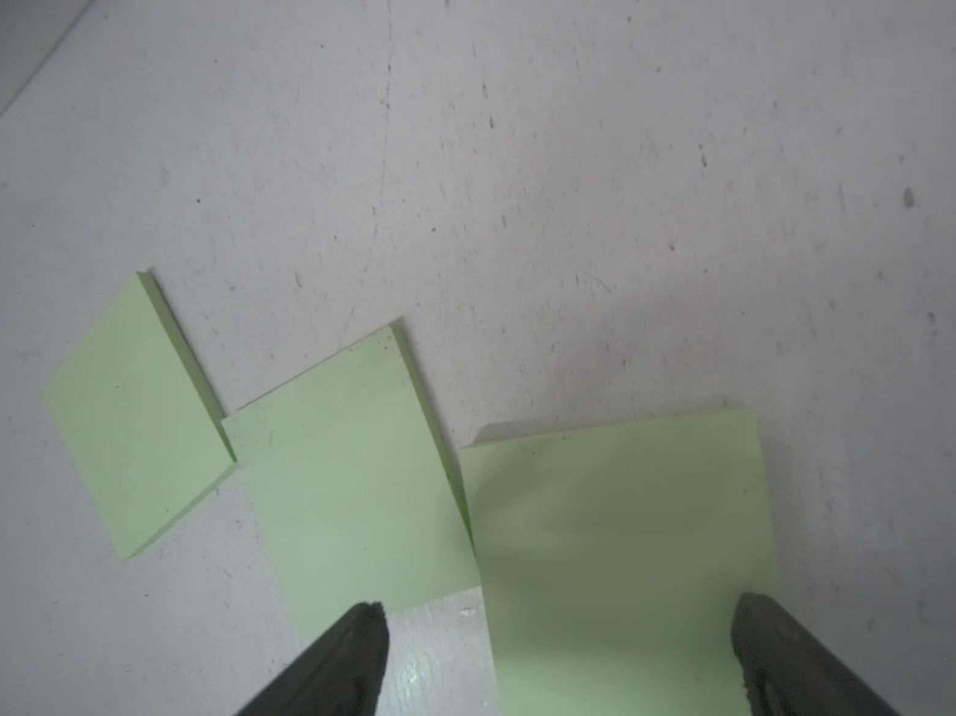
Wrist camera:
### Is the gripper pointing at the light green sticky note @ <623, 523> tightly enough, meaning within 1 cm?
no

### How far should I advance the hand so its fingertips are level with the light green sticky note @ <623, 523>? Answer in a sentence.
The along-axis distance from the fingertips to the light green sticky note @ <623, 523> works out to 1.3 cm.

